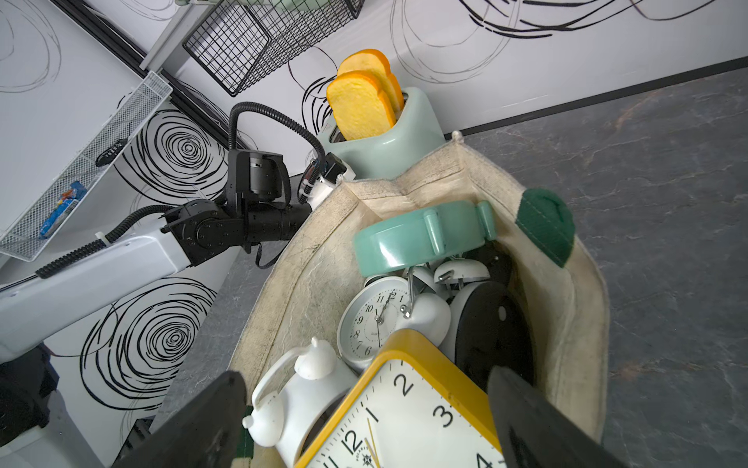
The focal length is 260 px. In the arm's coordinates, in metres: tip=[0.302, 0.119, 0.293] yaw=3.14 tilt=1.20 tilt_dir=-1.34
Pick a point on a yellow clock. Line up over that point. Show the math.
Yellow clock: pixel (417, 408)
Going straight down, the gripper lands at: (442, 410)
Error right in the picture ~ -0.014 m
Error up in the picture ~ 0.002 m
Picture right, in the arm's axes = (cos(yaw), sin(yaw)) = (cos(3.14), sin(3.14)) = (-1.000, 0.002)
Picture up, in the arm's axes = (-sin(yaw), cos(yaw)) = (-0.002, -1.000)
Move = error right * picture right + error up * picture up = -0.014 * (-1.000, 0.002) + 0.002 * (-0.002, -1.000) = (0.014, -0.002) m
Goal = tip + move = (0.302, 0.119) + (0.014, -0.002) = (0.316, 0.117) m
Distance to move = sqrt(0.014**2 + (-0.002)**2) = 0.014 m
Already lined up (within 0.02 m)? 0.014 < 0.02, so yes
